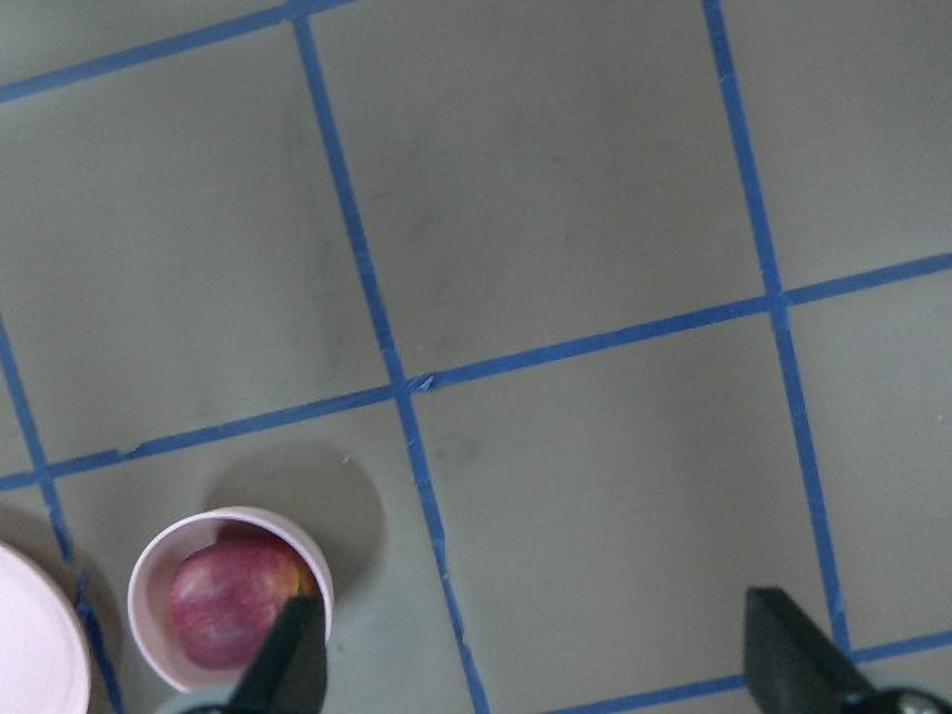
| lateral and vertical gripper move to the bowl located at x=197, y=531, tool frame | 18.7 cm to the left, 7.5 cm down |
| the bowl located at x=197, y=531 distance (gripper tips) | 32.4 cm |
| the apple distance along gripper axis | 21.4 cm |
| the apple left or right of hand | left |
